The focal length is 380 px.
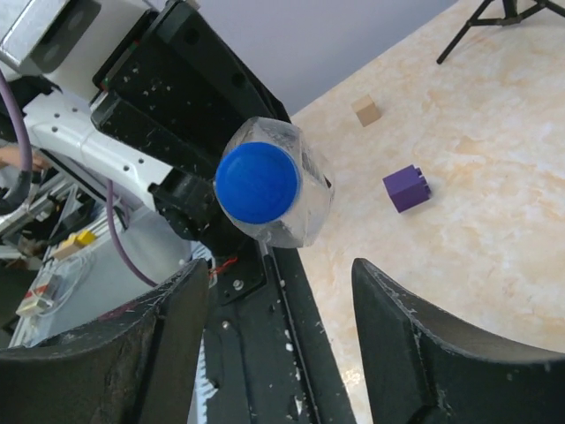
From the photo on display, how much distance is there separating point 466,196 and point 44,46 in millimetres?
389

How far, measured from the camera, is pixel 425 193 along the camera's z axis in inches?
16.62

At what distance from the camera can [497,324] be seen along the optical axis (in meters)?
0.310

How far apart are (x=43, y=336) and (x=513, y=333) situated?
76.4 centimetres

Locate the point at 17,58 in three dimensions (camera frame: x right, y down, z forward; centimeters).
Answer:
(-10.3, -5.9, 14.9)

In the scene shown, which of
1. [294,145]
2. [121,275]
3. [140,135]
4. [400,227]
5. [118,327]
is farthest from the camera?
[121,275]

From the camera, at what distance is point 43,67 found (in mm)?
169

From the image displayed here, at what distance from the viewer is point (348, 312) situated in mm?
398

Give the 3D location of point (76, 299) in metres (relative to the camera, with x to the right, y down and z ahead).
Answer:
(-0.393, 0.168, 0.730)

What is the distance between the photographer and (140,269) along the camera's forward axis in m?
0.673

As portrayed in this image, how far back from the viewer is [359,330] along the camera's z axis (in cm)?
13.1

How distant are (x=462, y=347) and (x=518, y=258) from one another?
0.321 metres

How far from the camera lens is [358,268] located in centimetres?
13.6

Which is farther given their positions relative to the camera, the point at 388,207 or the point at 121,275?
the point at 121,275

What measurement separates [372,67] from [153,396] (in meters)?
0.693

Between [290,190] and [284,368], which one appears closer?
[290,190]

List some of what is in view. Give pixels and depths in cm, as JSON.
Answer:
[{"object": "purple cube", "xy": [406, 187], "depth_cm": 41.6}, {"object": "cap", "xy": [257, 182], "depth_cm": 13.5}]

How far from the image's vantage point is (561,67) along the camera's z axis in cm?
44.3
